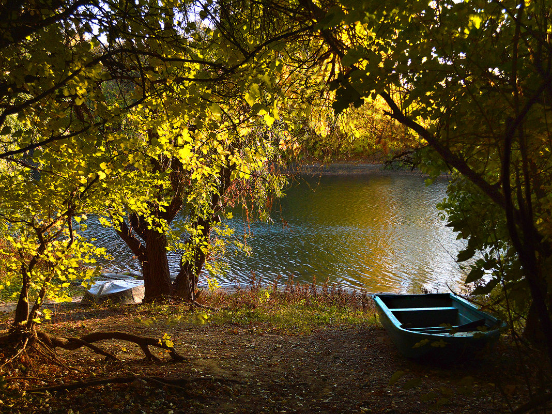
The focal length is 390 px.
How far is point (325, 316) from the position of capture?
354 inches

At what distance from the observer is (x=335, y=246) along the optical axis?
17.8 m

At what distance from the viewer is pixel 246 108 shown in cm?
500

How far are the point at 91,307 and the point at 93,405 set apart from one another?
253 inches

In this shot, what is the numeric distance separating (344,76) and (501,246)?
55.2 inches

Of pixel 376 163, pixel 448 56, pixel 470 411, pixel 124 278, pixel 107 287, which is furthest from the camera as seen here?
pixel 376 163

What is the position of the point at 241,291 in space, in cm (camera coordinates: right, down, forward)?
(-100, 242, 1123)

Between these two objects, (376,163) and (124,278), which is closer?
(124,278)

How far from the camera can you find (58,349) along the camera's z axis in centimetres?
468

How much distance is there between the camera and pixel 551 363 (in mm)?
1275

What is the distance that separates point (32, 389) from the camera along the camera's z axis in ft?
11.1

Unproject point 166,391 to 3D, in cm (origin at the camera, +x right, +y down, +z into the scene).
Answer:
(-104, 175, 371)

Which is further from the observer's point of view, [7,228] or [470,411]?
[7,228]

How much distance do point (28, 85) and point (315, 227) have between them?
18765 millimetres

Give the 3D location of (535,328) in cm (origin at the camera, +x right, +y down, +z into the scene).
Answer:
(85, 40, 132)

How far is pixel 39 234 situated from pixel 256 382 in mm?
2852

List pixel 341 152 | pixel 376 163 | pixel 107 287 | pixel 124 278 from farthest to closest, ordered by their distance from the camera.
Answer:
pixel 376 163 → pixel 124 278 → pixel 107 287 → pixel 341 152

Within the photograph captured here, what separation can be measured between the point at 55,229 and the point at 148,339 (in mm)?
1805

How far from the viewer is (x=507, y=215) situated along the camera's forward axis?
1226 mm

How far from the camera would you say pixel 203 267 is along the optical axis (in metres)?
8.26

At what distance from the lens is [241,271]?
1485 cm

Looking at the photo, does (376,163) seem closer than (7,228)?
No

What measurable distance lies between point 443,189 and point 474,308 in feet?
83.3
